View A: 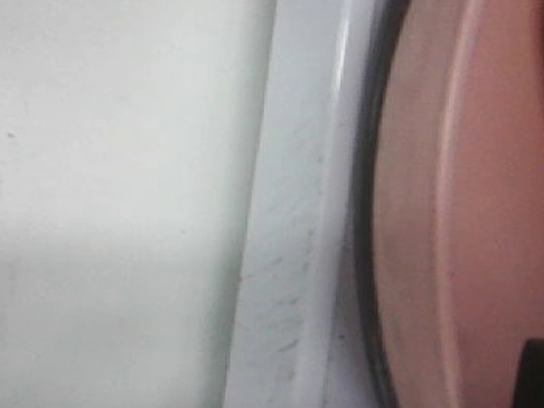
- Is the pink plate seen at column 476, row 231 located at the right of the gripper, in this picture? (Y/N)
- Y.
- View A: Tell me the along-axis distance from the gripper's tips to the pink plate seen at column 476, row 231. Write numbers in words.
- Two inches.
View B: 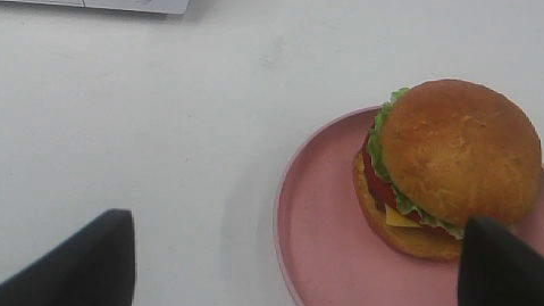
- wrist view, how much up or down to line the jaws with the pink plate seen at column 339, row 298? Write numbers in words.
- Seven inches down.
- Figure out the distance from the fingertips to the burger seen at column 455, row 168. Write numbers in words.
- Eight inches.
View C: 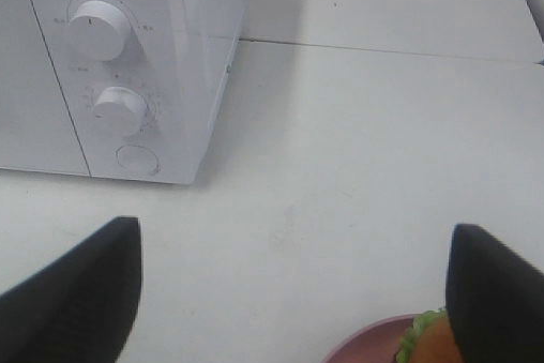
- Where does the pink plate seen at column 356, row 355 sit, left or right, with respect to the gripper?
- Right.
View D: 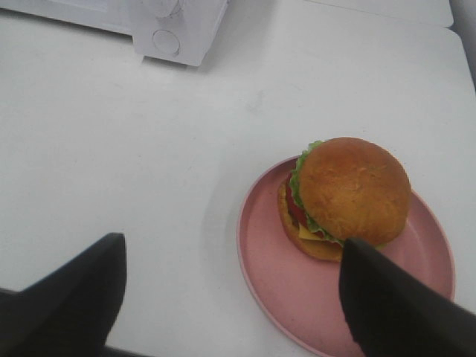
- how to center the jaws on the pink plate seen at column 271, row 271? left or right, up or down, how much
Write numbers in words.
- One inch right, six inches down.
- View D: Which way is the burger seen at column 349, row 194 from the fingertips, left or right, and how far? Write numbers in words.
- Four inches right.
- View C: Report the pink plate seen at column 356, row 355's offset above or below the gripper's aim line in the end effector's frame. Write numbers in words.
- Eight inches down.
